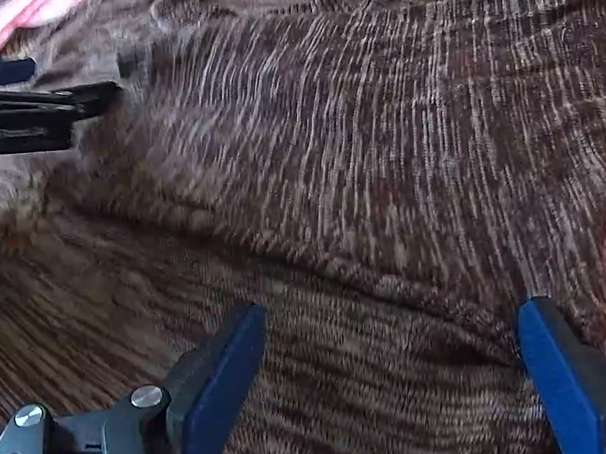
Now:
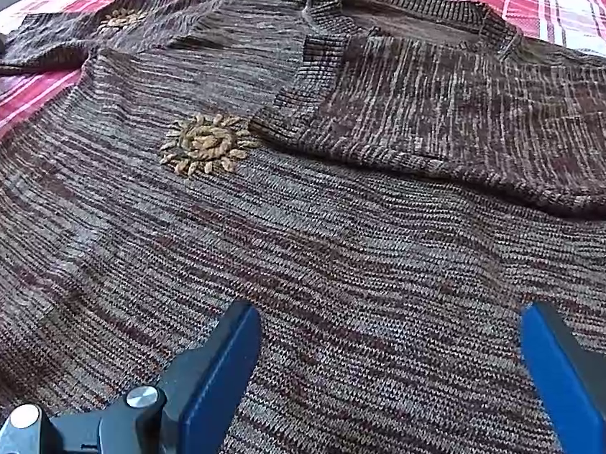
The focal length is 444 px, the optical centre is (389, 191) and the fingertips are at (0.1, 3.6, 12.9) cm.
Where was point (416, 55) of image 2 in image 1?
[230, 39]
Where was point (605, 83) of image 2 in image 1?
[503, 17]
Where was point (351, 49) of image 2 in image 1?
[158, 54]
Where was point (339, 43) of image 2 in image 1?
[150, 48]
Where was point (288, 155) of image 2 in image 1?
[76, 219]
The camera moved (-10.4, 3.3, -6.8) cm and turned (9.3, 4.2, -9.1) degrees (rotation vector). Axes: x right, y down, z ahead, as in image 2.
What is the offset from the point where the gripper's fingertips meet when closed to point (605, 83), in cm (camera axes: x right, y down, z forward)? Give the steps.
In image 1: (503, 17)
Lens distortion: too large to triangulate
Depth by eye ≈ 28.5 cm
Right of the camera ≈ 15.6 cm
Down from the camera ≈ -7.8 cm
Offset = (right, down, depth) − fingertips = (15.6, -7.8, 28.5) − (0.1, 3.6, 12.9) = (15.5, -11.4, 15.6) cm
Is that point where the fingertips would close? no
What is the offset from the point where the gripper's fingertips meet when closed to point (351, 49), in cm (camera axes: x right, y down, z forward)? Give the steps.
In image 1: (158, 54)
Lens distortion: too large to triangulate
Depth by eye ≈ 27.8 cm
Right of the camera ≈ -2.5 cm
Down from the camera ≈ -9.3 cm
Offset = (right, down, depth) − fingertips = (-2.5, -9.3, 27.8) − (0.1, 3.6, 12.9) = (-2.6, -12.9, 14.9) cm
Is that point where the fingertips would close? no
